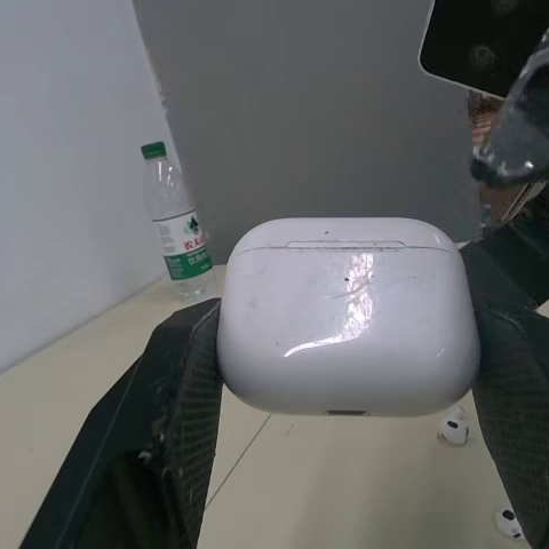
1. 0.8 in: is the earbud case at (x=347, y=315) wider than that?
Yes
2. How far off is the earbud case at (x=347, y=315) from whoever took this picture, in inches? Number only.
3.3
